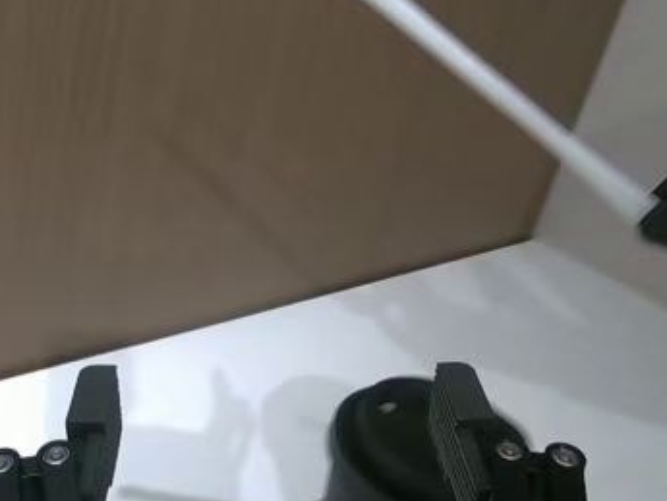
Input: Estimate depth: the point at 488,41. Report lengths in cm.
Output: Around 62.4 cm
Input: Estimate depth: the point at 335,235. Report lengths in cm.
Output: Around 60.9 cm
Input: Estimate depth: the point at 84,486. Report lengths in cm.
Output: Around 15.2 cm
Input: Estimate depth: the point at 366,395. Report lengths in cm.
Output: Around 33.1 cm
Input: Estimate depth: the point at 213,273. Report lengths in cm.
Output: Around 52.9 cm
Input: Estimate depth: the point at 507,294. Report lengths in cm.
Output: Around 72.1 cm
